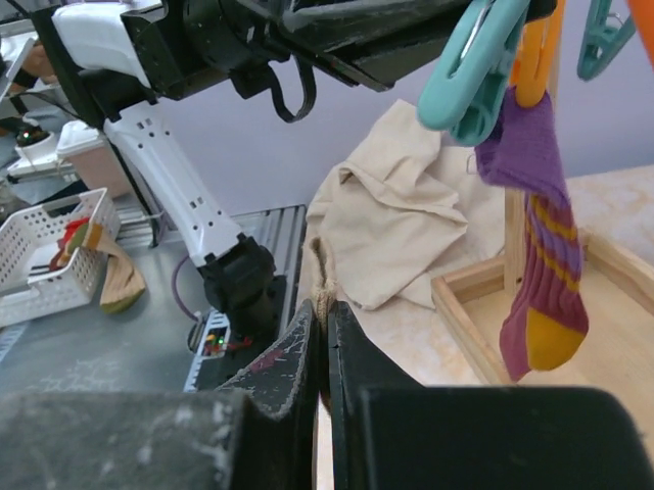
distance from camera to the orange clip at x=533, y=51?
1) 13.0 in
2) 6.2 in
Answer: 2
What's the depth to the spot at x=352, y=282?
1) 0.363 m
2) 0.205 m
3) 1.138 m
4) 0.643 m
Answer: 4
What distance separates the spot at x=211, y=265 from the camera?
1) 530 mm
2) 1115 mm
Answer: 1
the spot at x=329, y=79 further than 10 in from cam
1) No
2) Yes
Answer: 2
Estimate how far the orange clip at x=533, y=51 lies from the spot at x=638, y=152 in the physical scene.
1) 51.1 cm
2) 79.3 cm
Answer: 2
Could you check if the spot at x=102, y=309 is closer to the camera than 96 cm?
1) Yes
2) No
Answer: 1
